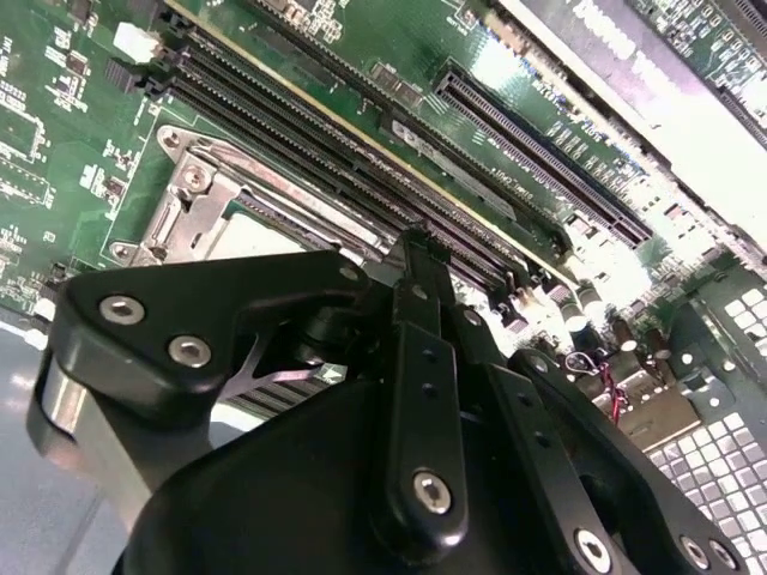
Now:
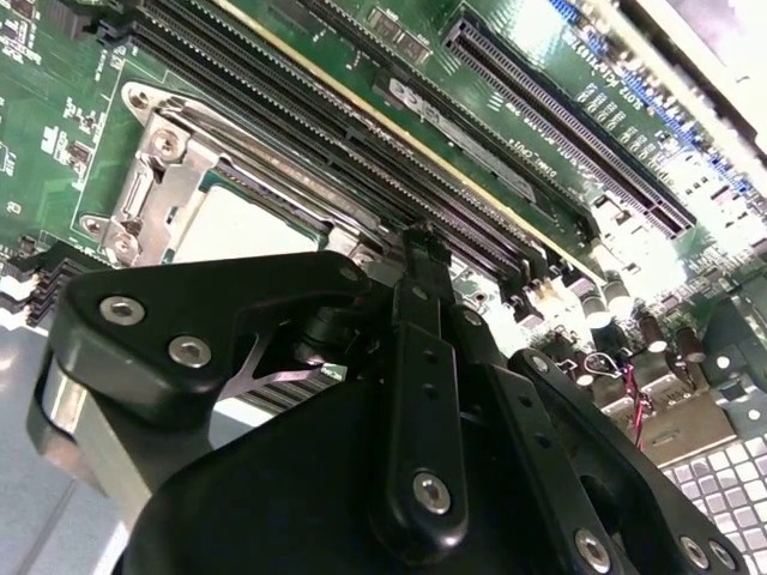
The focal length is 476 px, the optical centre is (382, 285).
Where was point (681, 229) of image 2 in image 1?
[640, 241]
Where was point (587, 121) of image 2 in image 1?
[556, 152]
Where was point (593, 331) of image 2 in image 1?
[572, 334]
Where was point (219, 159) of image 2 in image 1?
[241, 190]
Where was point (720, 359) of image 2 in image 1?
[685, 357]
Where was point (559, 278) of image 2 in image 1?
[539, 287]
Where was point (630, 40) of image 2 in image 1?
[575, 101]
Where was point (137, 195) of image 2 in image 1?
[165, 223]
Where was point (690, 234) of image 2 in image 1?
[649, 245]
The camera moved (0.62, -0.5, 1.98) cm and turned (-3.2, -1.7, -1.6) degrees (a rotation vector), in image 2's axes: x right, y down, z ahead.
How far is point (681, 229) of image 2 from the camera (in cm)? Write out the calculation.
In image 1: (640, 241)
Lens distortion: small
With the camera's turn undone = (640, 241) rotated by (3.2, 1.7, 1.6) degrees = (662, 221)
Disparity in x = 662 − 681 = -19 px
Pixels from centre = 662 − 382 = 280 px
Depth = (focal length × move right − pixels from centre × move ahead) / disparity = (476 × 0.62 − 280 × 1.98) / (-19) = (295.12 − 554.4) / (-19) = -259.28 / (-19) = 13.6 cm
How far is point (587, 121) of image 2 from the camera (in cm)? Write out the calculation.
In image 1: (556, 152)
Lens distortion: small
With the camera's turn undone = (556, 152) rotated by (3.2, 1.7, 1.6) degrees = (580, 126)
Disparity in x = 580 − 587 = -7 px, too small to triangulate
Estimated depth ≈ 11.9 cm
